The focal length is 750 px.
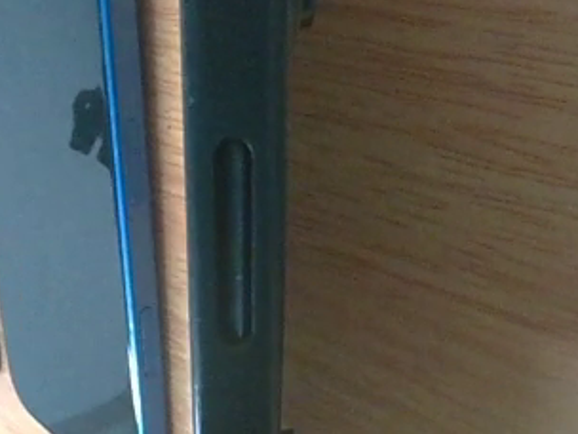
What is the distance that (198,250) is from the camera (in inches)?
2.56

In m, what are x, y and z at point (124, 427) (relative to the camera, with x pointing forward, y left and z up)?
(0.175, 0.039, -0.050)

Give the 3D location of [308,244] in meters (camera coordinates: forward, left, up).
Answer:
(0.126, -0.003, -0.005)

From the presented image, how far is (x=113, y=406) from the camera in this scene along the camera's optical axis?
0.18 metres

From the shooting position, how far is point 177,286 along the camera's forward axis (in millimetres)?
156

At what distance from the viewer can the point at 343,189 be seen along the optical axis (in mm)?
118

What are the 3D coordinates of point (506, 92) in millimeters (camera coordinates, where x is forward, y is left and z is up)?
(96, -27, 15)

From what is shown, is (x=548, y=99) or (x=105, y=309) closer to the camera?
(x=548, y=99)

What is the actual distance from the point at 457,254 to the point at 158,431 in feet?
0.31

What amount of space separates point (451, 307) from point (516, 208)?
19 millimetres

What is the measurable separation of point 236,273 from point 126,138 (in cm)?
8.8

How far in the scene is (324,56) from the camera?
11.4 centimetres

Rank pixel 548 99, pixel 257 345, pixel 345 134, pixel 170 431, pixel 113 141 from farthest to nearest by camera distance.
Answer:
pixel 170 431
pixel 113 141
pixel 345 134
pixel 548 99
pixel 257 345

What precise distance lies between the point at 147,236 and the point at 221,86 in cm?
9.9

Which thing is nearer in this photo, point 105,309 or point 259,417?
point 259,417

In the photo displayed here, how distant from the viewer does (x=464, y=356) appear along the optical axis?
0.11 metres

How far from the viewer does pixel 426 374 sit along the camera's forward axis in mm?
116

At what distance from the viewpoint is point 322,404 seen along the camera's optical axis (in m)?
0.13

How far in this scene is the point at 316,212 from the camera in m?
0.12

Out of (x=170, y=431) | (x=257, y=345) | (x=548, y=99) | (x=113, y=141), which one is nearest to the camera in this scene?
(x=257, y=345)

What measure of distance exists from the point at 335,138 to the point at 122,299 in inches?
2.67

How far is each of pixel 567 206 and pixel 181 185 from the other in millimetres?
76

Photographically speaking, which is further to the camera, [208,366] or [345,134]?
[345,134]
